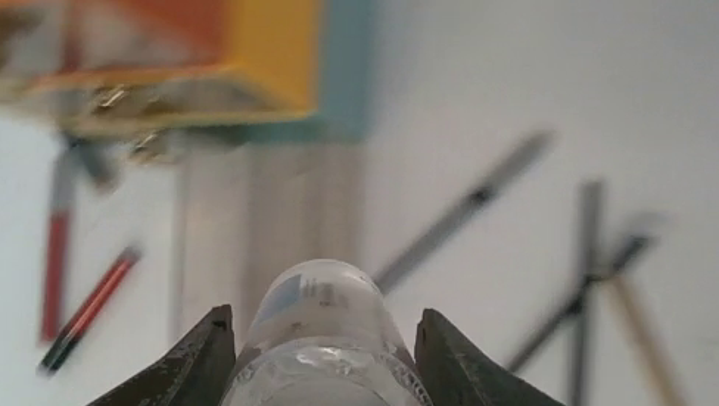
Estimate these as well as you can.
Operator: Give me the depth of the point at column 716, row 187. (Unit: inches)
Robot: approximately 11.8 inches
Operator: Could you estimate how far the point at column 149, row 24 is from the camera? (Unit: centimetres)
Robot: approximately 19.1 centimetres
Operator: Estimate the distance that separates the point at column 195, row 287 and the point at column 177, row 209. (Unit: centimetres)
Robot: approximately 5.2 centimetres
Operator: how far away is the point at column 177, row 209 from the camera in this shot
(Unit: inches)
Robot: approximately 16.0 inches
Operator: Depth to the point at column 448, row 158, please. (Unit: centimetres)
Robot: approximately 34.8 centimetres
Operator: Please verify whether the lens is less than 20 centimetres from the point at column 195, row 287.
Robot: no
